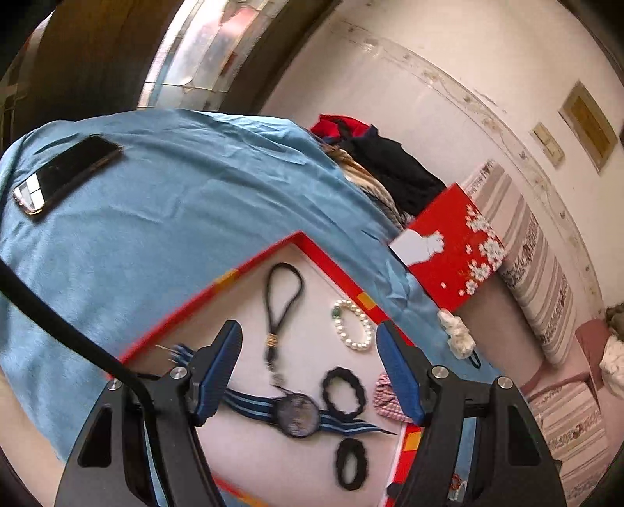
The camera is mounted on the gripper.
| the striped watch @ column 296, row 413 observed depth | 16 cm |
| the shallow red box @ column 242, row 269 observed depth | 21 cm |
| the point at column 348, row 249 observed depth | 40 cm |
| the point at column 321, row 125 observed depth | 80 cm |
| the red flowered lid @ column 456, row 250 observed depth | 48 cm |
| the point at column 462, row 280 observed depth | 49 cm |
